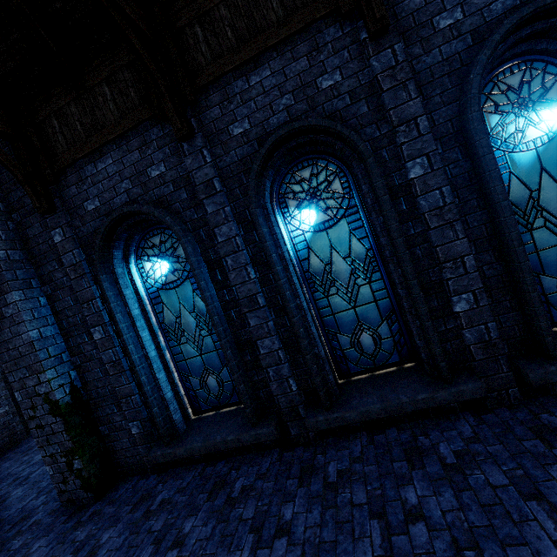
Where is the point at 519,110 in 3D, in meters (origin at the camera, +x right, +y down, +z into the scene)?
(3.28, -2.30, 3.80)

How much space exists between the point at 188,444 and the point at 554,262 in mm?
6316

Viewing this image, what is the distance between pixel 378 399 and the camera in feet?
13.3

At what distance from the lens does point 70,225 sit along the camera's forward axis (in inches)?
201

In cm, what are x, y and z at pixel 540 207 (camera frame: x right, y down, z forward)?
(366, -99, 389)

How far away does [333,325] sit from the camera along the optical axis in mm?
4719

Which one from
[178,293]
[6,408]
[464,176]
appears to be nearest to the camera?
[464,176]

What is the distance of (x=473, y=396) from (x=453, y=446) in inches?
26.7

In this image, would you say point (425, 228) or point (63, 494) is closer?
point (425, 228)

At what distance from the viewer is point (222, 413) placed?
17.3ft

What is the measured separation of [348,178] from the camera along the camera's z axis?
4375 millimetres

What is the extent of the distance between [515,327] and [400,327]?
1.44 meters

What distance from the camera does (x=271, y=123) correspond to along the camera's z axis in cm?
414

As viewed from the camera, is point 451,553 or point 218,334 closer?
point 451,553

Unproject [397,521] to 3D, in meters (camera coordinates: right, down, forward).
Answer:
(1.25, 2.55, 2.92)

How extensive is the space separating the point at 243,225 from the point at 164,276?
6.50ft

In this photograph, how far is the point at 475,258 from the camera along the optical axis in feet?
12.4

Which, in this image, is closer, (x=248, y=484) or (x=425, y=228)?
(x=425, y=228)

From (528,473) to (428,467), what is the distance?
962mm

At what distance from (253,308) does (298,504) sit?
266cm

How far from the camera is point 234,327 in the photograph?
15.4ft

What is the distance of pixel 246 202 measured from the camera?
4375 millimetres

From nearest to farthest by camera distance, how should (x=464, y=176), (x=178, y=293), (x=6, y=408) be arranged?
(x=464, y=176) → (x=178, y=293) → (x=6, y=408)
